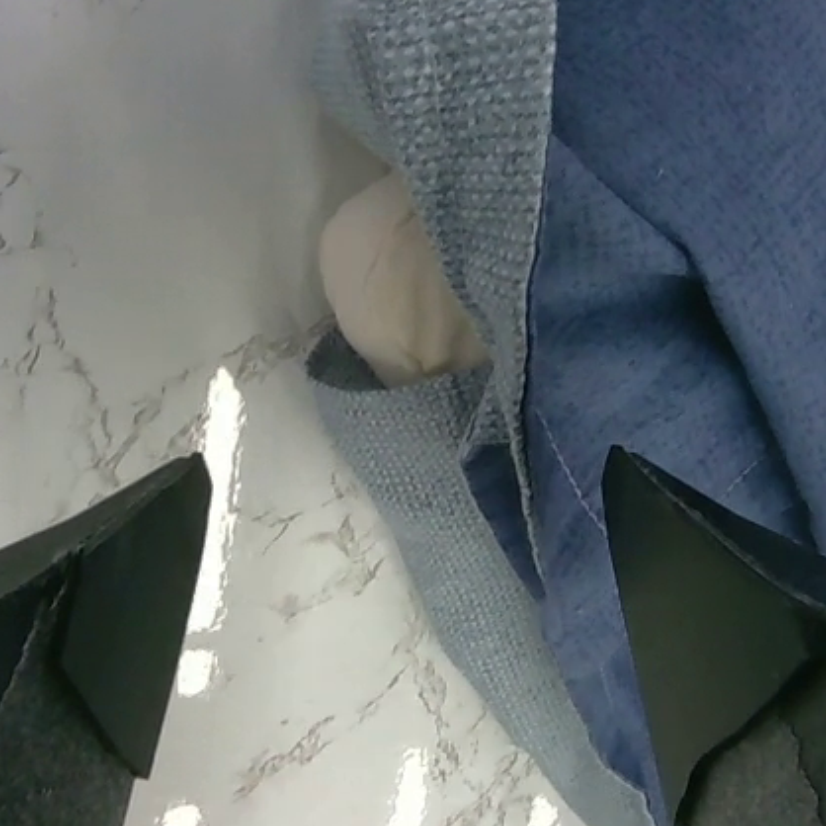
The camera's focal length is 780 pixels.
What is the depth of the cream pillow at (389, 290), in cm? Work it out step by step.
Real size ≈ 5.0 cm
Endpoints: (346, 202), (431, 376)
Size in pixels = sqrt((431 - 346)^2 + (376 - 202)^2) = 194 px
Depth = focal length * real size / size in pixels = 780 * 5.0 / 194 = 20.1 cm
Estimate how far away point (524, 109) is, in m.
0.118
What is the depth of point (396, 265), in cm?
18.8
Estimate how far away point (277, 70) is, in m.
0.218
